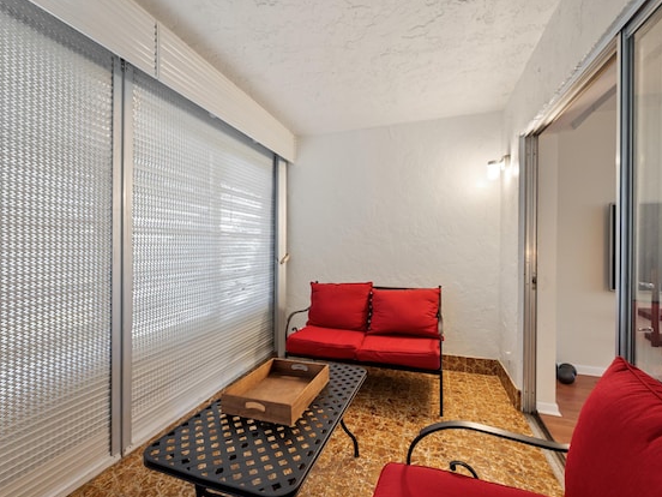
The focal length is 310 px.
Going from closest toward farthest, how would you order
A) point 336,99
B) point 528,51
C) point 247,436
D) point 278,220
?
point 247,436 < point 528,51 < point 336,99 < point 278,220

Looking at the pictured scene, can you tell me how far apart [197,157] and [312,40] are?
1186 millimetres

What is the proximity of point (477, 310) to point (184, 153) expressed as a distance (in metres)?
3.00

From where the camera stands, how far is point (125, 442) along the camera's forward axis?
5.81 ft

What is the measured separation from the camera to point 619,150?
4.22 feet

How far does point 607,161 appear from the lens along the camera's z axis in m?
2.96

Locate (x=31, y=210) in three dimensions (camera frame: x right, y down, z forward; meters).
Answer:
(-1.36, -0.17, 1.37)

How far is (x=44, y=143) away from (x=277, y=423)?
1660 mm

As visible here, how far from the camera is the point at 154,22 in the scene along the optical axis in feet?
5.89

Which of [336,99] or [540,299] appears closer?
[540,299]

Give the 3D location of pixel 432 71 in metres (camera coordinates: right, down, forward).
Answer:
(0.76, -1.34, 2.38)

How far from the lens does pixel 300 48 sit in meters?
2.09

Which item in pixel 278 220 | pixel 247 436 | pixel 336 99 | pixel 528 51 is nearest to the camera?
pixel 247 436

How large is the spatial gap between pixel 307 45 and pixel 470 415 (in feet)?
9.34

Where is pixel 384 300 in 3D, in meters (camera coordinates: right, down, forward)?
(0.49, 0.49, 2.89)

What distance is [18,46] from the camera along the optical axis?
4.38 ft

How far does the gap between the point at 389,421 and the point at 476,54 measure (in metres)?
2.65

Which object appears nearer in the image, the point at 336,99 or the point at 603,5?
the point at 603,5

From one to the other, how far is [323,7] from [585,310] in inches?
136

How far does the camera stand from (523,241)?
2.37 meters

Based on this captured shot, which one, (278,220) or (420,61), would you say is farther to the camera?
(278,220)

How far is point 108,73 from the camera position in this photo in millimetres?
1717

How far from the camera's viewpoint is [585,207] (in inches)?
119
